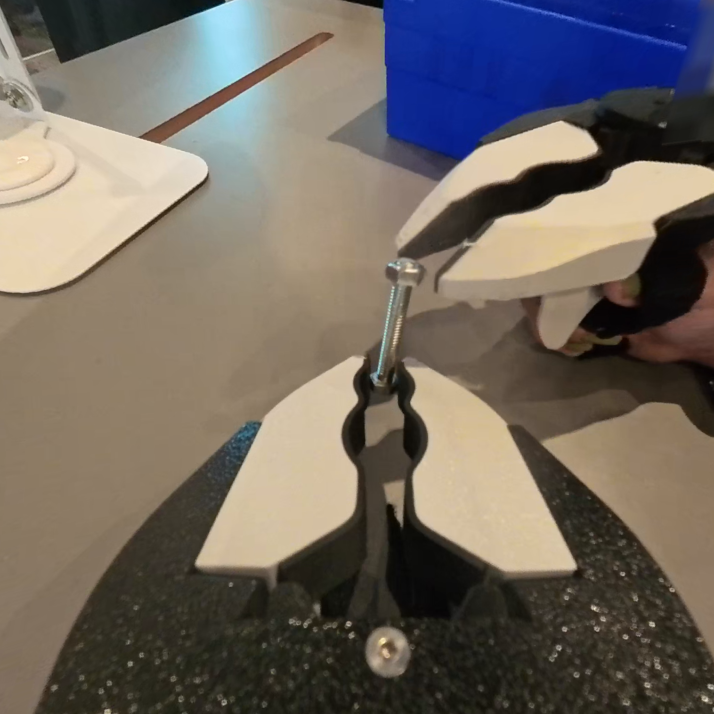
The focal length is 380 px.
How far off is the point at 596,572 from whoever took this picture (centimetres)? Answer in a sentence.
The point at 596,572 has a depth from the camera of 5.8 cm.
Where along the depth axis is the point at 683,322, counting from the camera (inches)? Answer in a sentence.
Measured from the camera, the point at 683,322 is 6.4 in away.
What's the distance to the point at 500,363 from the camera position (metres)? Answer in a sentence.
The camera is separated from the point at 500,363 by 0.207 m.
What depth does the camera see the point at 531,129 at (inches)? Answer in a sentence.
The camera is separated from the point at 531,129 by 5.7 in.
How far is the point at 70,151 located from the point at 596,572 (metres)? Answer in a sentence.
A straight line from the point at 70,151 to the point at 596,572 would be 0.393 m long.
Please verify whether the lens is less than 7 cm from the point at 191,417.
Nope.
